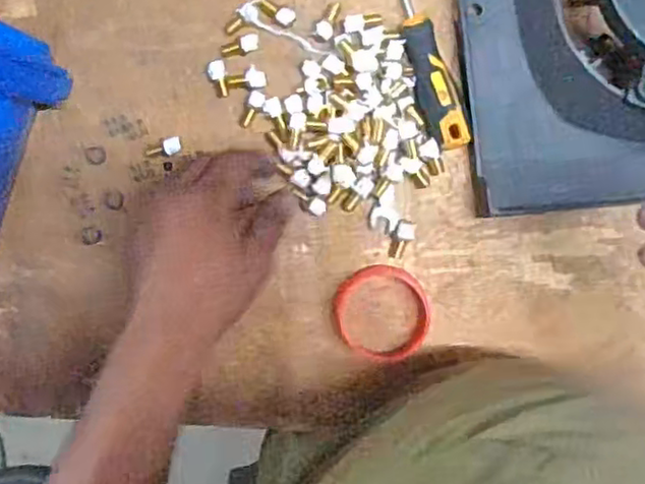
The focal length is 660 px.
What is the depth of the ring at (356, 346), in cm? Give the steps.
Edges: (331, 314), (432, 314)
Physical size ≈ 7.6 cm
Size in the image = 432 − 331 = 101 px
Distance = focal length × physical size ÷ size in the image = 660 × 7.6 ÷ 101 = 49.7 cm
